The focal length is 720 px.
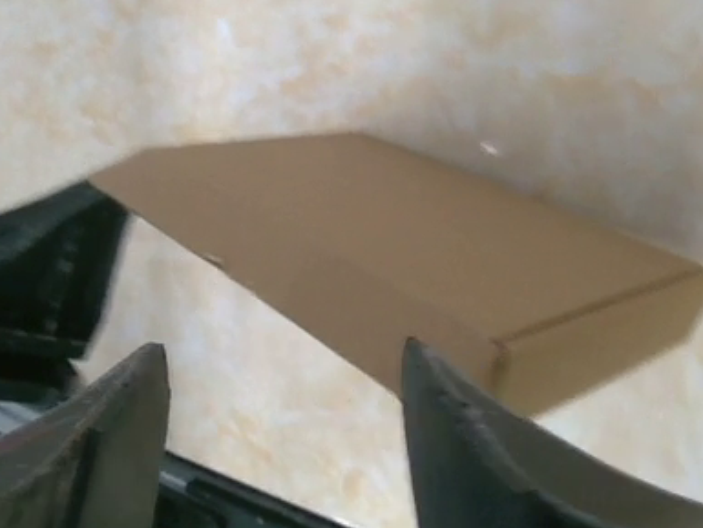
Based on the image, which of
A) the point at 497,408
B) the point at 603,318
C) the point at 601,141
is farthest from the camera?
the point at 601,141

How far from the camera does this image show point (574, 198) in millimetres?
331

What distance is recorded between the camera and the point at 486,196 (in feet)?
1.06

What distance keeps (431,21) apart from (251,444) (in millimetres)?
302

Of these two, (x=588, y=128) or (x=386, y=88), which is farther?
(x=386, y=88)

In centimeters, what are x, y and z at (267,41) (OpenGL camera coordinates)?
(-5.2, 13.7, -43.6)

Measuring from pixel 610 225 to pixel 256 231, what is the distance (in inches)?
6.56

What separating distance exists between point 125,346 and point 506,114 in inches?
14.81

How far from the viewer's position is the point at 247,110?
1.495 feet

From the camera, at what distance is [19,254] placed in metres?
0.28

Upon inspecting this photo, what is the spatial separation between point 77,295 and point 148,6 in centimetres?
28.2

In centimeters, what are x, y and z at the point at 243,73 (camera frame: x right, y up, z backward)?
(-6.9, 12.1, -45.2)

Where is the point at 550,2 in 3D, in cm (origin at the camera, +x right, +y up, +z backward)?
(8.9, 11.8, -32.6)

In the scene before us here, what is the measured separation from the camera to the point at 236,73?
1.500 ft

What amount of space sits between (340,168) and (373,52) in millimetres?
101

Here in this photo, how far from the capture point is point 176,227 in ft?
0.83

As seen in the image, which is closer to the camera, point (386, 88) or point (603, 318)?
point (603, 318)

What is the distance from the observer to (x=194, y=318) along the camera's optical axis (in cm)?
51.7

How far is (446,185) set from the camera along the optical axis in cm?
32.7

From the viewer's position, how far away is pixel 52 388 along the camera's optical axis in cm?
30.2

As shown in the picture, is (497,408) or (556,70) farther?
(556,70)

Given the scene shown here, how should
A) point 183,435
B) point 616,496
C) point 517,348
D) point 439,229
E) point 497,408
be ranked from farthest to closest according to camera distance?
point 183,435 > point 439,229 > point 517,348 > point 497,408 > point 616,496

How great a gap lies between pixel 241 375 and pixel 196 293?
7.0 centimetres
